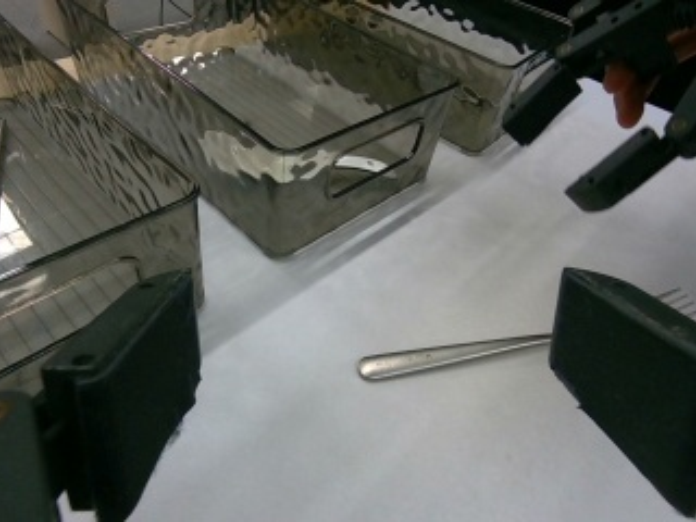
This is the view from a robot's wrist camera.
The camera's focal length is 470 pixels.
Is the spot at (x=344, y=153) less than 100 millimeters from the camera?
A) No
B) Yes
A)
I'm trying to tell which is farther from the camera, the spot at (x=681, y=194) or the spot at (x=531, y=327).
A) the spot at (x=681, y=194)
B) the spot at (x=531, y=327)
A)
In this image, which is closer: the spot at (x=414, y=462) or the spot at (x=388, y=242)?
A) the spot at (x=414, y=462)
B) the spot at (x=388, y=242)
A)
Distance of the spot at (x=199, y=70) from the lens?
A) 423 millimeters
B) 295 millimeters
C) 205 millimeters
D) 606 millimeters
A)
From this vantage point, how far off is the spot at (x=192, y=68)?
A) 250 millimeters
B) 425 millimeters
B)
